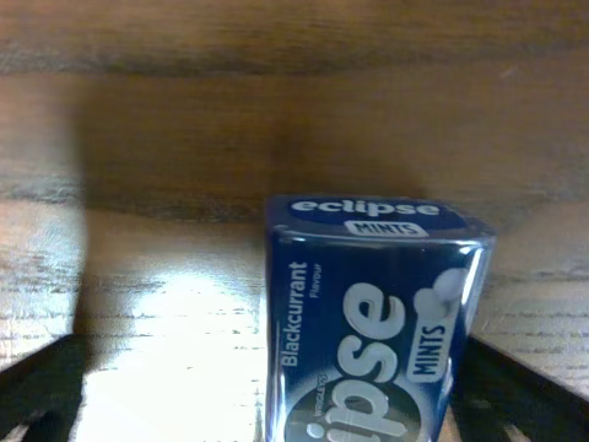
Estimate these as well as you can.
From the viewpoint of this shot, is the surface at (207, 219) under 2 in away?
No.
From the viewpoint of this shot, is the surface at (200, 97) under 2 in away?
No.
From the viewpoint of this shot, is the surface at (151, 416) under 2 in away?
No.
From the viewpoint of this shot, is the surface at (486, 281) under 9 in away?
Yes.
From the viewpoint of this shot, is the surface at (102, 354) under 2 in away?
No.
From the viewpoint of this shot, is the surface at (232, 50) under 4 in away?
Yes.
